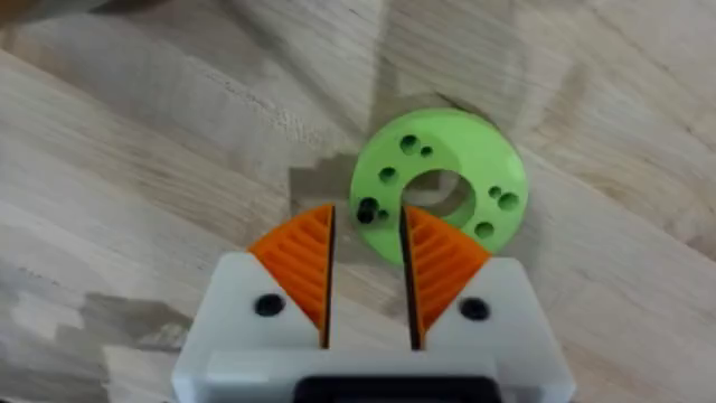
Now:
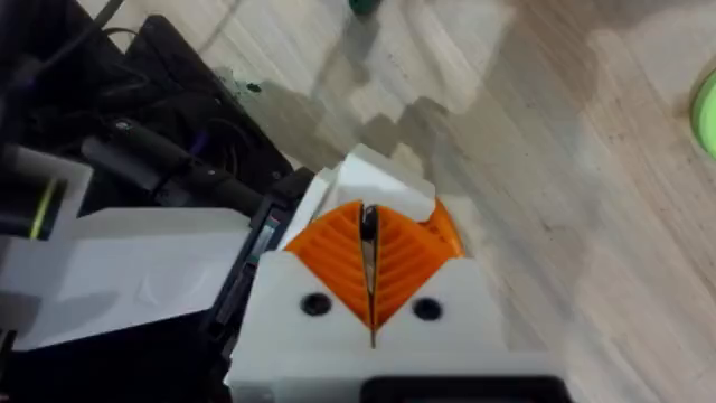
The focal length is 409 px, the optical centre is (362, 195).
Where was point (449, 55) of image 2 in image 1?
[81, 249]
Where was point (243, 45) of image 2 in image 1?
out of view
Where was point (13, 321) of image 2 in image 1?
out of view
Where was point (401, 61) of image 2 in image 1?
[38, 271]
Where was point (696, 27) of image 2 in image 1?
[304, 137]
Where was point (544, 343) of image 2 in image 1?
out of view
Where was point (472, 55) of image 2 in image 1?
[105, 241]
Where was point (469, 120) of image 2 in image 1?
[154, 303]
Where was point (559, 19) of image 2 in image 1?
[162, 176]
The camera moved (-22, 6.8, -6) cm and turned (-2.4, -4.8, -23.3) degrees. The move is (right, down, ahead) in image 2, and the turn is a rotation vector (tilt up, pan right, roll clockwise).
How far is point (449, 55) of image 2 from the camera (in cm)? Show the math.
In image 1: (81, 249)
Lens distortion: small
Corrected for the turn = (81, 249) rotated by (2.4, 4.8, 23.3) degrees = (133, 127)
Disparity in x = 133 - 449 = -316 px
Pixels from centre = 133 - 362 = -229 px
Depth = (focal length · move right - pixels from centre · move ahead) / disparity = (409 · (-22) - (-229) · (-6)) / (-316) = (-8998 - 1374) / (-316) = -10372 / (-316) = 32.8 cm
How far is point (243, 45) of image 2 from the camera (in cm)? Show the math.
In image 1: out of view, so can't triangulate
Estimated depth ≈ 37.8 cm
